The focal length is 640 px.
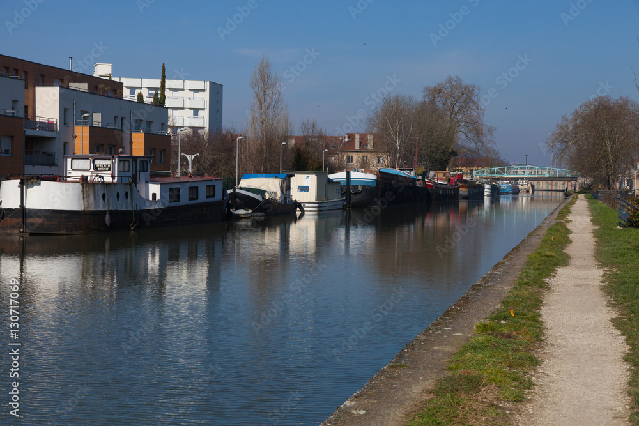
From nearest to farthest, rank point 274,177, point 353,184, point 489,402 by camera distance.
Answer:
point 489,402, point 274,177, point 353,184

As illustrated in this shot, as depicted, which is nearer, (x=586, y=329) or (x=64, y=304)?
(x=586, y=329)

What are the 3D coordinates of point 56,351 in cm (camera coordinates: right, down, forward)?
(-386, 204, 942)

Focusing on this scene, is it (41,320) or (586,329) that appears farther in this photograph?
(41,320)

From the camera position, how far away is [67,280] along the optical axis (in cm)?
1575

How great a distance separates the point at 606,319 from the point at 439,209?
166 feet

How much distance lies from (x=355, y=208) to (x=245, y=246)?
3202 centimetres

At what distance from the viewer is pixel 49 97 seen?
1556 inches

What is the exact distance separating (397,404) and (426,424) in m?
0.64

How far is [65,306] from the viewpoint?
12680 millimetres

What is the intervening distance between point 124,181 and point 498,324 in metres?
21.9

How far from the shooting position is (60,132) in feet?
129

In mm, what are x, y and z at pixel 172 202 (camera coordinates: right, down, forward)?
(-7074, -522, 30797)

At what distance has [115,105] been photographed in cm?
4478

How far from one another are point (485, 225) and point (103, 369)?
105 feet

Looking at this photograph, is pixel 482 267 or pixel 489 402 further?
pixel 482 267

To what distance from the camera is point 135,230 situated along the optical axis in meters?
27.9

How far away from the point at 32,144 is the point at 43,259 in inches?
872

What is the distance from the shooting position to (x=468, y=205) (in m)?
69.5

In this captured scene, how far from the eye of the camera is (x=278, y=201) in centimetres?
4119

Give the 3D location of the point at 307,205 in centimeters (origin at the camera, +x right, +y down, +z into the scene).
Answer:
(-89, -50, 4603)

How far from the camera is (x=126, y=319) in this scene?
11656mm

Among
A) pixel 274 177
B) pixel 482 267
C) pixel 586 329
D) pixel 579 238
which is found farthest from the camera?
pixel 274 177
